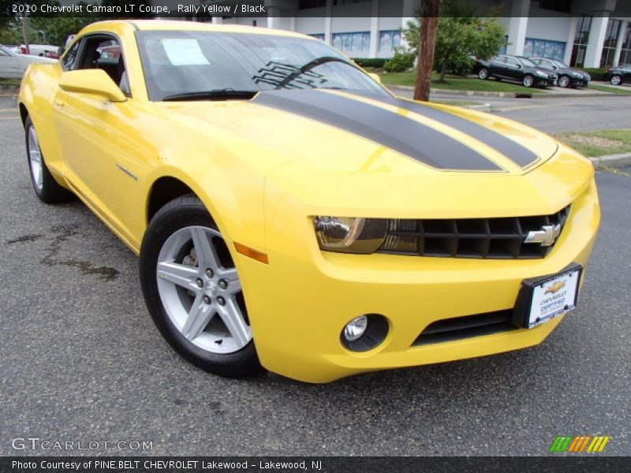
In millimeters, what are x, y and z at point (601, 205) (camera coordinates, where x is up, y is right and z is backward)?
(308, 2824, -4977)

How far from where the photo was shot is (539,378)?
2.21 meters

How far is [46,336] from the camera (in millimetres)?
2393

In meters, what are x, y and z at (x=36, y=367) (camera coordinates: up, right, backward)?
(-0.56, -1.19, -2.15)

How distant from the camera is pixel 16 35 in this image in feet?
147

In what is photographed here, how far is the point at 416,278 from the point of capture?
1.63 m

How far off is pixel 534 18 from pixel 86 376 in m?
38.2

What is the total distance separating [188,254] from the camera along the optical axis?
7.26ft

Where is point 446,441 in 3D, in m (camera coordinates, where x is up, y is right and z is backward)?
(-0.74, 0.48, -1.83)

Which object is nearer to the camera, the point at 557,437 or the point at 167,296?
the point at 557,437

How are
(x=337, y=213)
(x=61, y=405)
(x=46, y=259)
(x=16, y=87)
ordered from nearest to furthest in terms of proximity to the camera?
1. (x=337, y=213)
2. (x=61, y=405)
3. (x=46, y=259)
4. (x=16, y=87)

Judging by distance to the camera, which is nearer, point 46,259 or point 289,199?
point 289,199

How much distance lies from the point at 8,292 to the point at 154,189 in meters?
1.24

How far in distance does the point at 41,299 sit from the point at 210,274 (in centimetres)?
129

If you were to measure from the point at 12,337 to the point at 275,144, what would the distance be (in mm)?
1592

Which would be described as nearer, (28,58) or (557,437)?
(557,437)

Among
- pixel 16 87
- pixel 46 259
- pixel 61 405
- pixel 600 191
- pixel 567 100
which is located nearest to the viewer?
pixel 61 405

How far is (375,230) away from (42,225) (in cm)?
319

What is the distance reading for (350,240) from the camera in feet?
5.42

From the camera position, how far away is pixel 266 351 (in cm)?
181

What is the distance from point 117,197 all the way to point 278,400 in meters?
1.39

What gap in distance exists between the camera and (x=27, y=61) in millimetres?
15086

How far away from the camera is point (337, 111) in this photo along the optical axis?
235 centimetres
